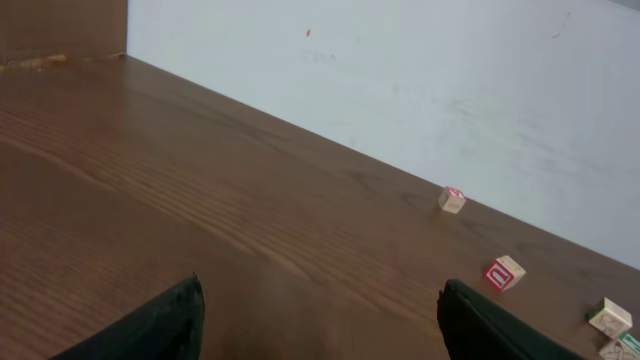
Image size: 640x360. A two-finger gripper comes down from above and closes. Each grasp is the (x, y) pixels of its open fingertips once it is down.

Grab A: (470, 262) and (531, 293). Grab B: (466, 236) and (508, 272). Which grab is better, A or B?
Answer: A

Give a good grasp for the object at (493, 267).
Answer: [[477, 258], [525, 299]]

